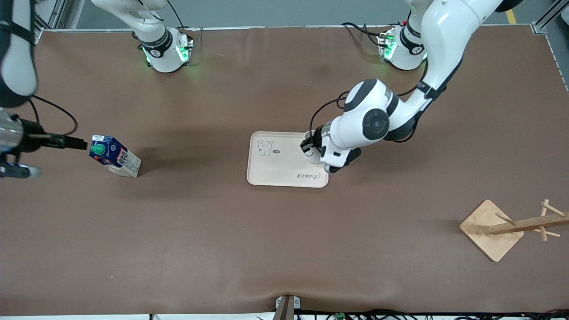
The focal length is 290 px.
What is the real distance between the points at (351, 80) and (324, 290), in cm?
83.6
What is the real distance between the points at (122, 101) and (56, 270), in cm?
67.2
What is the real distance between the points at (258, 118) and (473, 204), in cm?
86.4
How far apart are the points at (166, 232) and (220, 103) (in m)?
0.549
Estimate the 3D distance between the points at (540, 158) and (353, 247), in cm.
80.4
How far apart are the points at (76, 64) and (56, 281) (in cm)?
91.0
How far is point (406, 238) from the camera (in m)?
1.018
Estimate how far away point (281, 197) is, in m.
1.081
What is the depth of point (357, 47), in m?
1.313
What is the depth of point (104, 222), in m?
1.063
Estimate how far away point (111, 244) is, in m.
1.033
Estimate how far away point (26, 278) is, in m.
0.994
